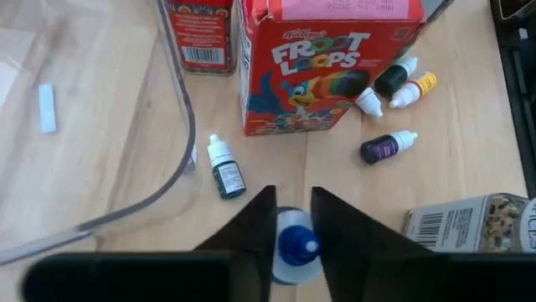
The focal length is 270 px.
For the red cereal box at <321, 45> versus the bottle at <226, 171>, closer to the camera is the red cereal box.
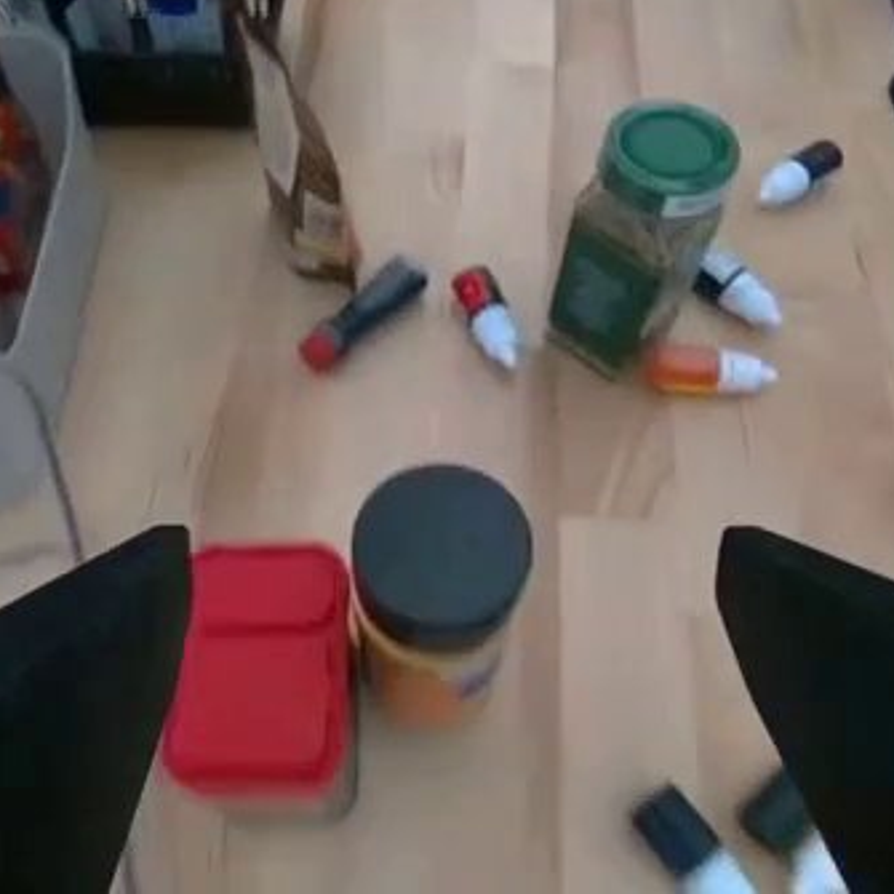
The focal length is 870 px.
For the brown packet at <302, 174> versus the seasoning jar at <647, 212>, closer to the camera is the seasoning jar.
